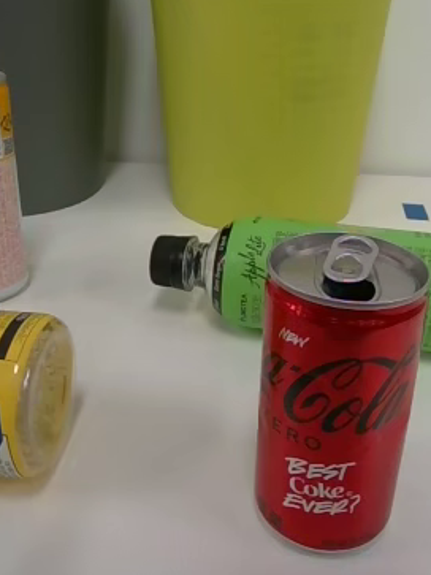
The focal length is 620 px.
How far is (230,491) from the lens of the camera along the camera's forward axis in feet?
0.846

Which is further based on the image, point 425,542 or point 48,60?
point 48,60

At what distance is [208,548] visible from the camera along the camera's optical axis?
234 mm

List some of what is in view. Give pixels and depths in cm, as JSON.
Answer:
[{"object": "red can", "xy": [343, 411], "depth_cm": 19.6}]

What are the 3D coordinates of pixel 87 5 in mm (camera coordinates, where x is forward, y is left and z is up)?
(463, 99, 218)

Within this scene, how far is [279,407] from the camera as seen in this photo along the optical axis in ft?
0.681

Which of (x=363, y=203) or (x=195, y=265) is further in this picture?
(x=363, y=203)

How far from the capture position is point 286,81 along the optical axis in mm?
420

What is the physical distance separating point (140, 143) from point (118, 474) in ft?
1.434

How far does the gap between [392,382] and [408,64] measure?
1.521 ft

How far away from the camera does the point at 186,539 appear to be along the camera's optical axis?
238 millimetres

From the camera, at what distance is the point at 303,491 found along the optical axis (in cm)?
21.5

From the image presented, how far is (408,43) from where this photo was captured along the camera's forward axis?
55.9 cm

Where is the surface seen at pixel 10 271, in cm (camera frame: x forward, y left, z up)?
(38.2, 12.5, 1.0)

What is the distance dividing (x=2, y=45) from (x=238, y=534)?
36.8cm

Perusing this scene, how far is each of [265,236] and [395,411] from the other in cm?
14.7

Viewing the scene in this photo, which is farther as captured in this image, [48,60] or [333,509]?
[48,60]

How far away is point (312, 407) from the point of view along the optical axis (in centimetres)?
19.8
